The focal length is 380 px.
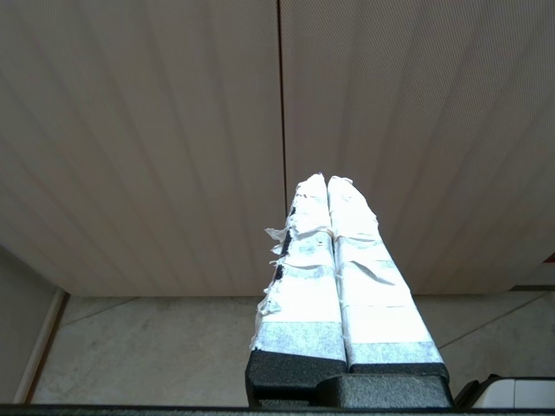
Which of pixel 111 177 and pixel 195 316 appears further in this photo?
pixel 195 316

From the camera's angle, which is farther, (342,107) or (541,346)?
(541,346)

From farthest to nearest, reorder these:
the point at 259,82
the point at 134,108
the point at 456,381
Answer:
the point at 456,381 > the point at 134,108 > the point at 259,82

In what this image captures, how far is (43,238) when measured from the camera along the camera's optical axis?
0.57 meters

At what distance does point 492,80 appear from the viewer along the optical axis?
314 mm

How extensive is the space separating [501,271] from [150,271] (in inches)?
23.97

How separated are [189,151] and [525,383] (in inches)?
19.06

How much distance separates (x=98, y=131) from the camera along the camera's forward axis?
380mm

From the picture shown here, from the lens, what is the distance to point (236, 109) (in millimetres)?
349

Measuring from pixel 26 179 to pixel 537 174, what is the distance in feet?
1.94

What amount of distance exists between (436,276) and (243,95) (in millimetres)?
503

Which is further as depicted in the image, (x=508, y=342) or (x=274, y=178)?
(x=508, y=342)

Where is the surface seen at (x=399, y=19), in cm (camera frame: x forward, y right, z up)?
(27.4, 9.0, 13.8)

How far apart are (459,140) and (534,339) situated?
57.5 centimetres

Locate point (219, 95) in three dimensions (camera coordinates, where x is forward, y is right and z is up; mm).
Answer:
(336, -51, 99)

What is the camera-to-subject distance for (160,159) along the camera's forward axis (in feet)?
1.34

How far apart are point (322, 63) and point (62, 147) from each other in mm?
283

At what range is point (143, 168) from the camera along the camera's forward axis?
0.42 m

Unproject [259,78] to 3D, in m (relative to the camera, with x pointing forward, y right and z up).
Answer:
(0.320, -0.014, 0.109)

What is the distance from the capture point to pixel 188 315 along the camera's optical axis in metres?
0.78

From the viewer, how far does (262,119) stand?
35.7cm

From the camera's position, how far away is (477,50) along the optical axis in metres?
0.29

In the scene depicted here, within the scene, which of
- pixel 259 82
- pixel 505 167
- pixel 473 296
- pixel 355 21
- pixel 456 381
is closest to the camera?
pixel 355 21
